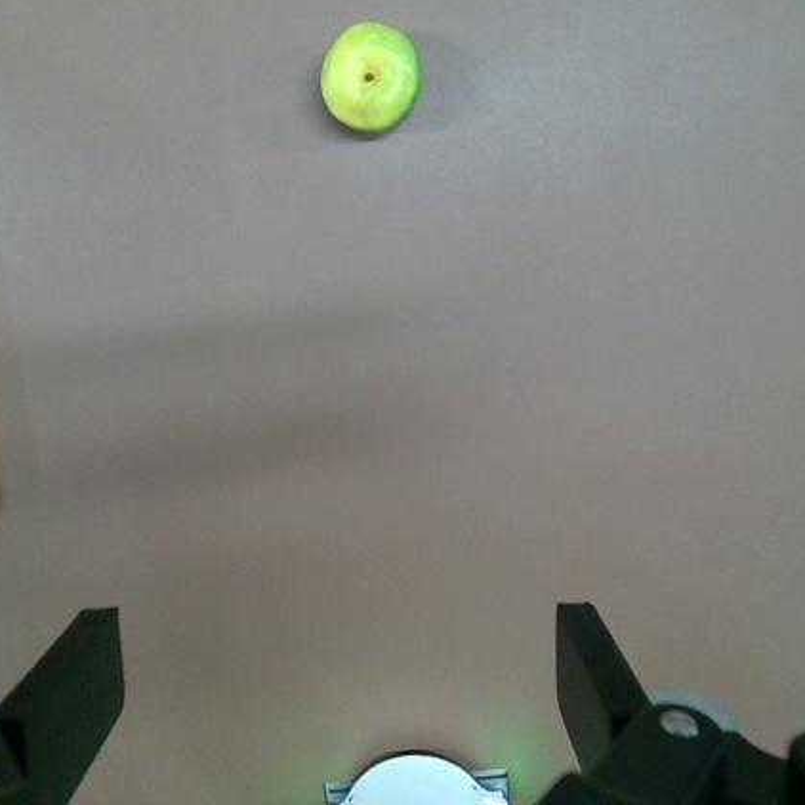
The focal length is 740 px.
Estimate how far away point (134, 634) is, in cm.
71.6
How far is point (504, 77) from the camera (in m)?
0.604
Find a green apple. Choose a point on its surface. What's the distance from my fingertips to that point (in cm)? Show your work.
Where the fingertips would meet: at (339, 619), depth ≈ 16.4 cm
Green apple: at (372, 69), depth ≈ 54.5 cm
Ahead = object depth − fingertip depth = 54.5 − 16.4 = 38.1 cm
Right of the fingertips ≈ 0.0 cm
Down from the fingertips ≈ -26.7 cm
Distance = √(ahead² + right² + down²) = √(38.1² + 0.0² + (-26.7)²) = 46.5 cm
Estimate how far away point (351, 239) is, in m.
0.634
